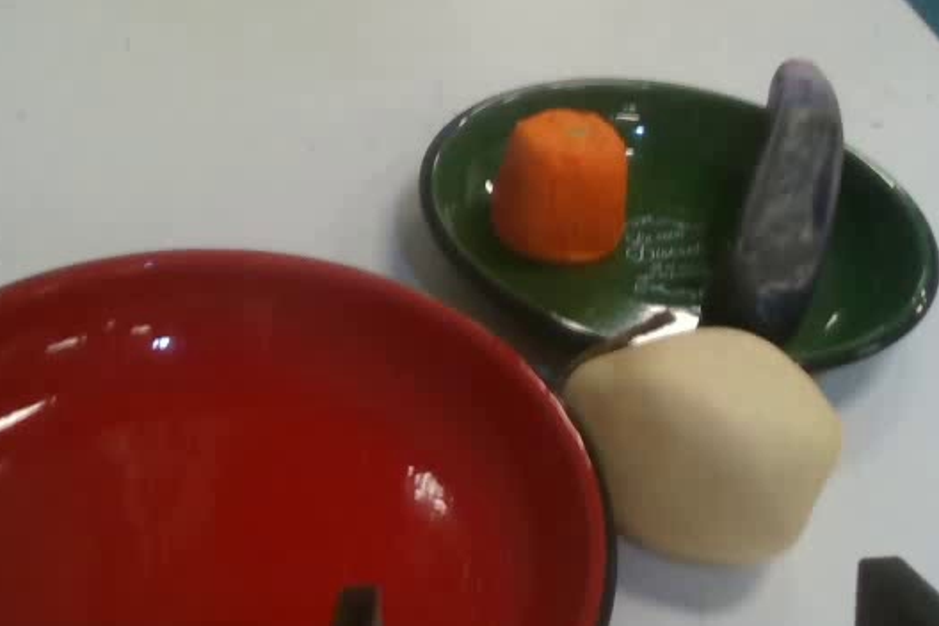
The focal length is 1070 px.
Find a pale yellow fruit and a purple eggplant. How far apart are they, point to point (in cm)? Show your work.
Pale yellow fruit: at (708, 445), depth ≈ 31.8 cm
Purple eggplant: at (790, 191), depth ≈ 45.8 cm
Gap in the image plane ≈ 12.7 cm
Depth gap = 45.8 − 31.8 = 14.0 cm
Total distance = √(gap in the image plane² + depth gap²) = √(12.7² + 14.0²) = 18.9 cm
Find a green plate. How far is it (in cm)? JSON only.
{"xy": [470, 173], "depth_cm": 50.7}
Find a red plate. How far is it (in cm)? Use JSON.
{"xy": [182, 511], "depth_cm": 35.5}
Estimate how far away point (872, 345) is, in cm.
41.8
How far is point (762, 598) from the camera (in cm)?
35.7
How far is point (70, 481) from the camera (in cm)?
35.9
